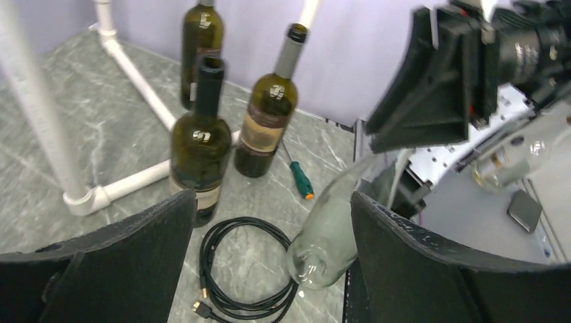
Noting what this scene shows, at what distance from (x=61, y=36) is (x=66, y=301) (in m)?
0.78

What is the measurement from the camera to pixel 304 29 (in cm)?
37.2

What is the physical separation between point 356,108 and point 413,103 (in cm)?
53.3

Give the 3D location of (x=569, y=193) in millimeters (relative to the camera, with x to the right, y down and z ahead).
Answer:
(750, 79, 757)

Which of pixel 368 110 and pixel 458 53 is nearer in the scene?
pixel 458 53

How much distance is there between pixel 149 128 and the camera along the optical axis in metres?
0.56

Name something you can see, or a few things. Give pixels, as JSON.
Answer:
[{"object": "bottle", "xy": [326, 235]}]

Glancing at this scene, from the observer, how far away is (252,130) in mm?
467

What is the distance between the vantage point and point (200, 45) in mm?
501

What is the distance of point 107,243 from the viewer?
7.9cm

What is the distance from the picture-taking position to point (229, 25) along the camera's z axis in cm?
66.3

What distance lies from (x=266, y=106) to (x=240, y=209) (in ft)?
0.64

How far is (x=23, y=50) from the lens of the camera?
0.763 ft

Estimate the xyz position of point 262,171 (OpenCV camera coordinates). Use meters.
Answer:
(-0.043, 0.016, 0.556)

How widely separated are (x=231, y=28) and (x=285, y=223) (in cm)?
45.9

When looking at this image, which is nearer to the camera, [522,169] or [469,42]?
[469,42]

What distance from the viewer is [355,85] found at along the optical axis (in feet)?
2.34

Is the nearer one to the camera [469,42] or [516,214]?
[469,42]
